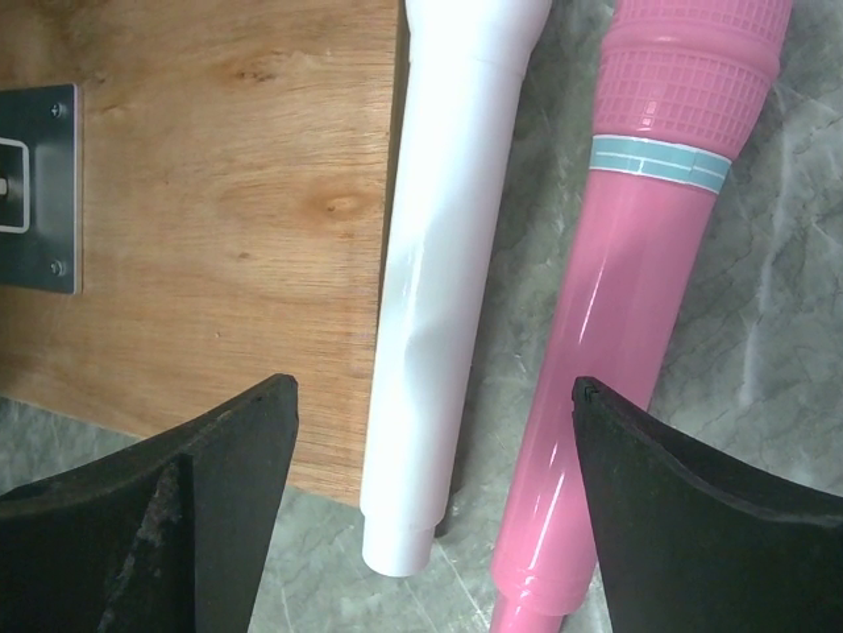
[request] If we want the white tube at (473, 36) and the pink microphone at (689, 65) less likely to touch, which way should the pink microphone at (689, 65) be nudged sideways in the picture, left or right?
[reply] Right
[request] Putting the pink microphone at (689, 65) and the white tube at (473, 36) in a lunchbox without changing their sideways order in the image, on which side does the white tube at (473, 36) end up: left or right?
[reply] Left
